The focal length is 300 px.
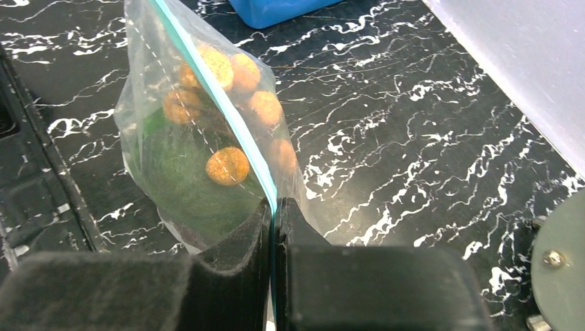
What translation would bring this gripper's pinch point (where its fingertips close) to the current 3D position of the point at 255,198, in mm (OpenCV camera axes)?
(-10, -2, 1)

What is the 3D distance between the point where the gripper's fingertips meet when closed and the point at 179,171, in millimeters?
59

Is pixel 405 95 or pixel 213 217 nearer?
pixel 213 217

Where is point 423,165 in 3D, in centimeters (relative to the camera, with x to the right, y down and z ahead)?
(20.8, -0.5, 47.3)

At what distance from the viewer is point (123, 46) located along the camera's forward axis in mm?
431

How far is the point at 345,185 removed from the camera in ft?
1.41

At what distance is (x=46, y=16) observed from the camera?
0.42 m

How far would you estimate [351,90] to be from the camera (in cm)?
49.3

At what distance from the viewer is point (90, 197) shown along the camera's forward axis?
35.2cm

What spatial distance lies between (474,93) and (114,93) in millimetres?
604

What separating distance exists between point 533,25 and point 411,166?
342 millimetres

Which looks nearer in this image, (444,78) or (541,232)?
(541,232)

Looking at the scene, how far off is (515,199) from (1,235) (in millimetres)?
701

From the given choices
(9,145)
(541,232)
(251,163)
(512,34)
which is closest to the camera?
(251,163)

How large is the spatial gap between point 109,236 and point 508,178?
0.60 m

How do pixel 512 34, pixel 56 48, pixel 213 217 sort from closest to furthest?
pixel 213 217, pixel 56 48, pixel 512 34

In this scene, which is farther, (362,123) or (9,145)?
(362,123)

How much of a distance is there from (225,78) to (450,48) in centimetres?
58.2

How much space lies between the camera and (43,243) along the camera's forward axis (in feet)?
1.07

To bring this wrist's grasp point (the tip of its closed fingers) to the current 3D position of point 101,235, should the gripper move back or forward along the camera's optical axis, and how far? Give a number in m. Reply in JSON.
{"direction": "forward", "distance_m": 0.191}

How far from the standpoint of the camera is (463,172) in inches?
19.10

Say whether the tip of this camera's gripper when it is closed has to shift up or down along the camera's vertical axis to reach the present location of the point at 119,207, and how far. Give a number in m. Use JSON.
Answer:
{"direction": "down", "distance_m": 0.030}

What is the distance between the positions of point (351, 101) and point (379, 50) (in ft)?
0.44

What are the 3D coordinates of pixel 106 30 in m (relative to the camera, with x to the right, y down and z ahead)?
(-0.274, -0.203, 0.434)

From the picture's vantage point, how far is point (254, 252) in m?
0.08

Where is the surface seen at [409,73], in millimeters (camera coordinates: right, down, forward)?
(210, -172, 537)

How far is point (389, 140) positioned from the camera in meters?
0.47
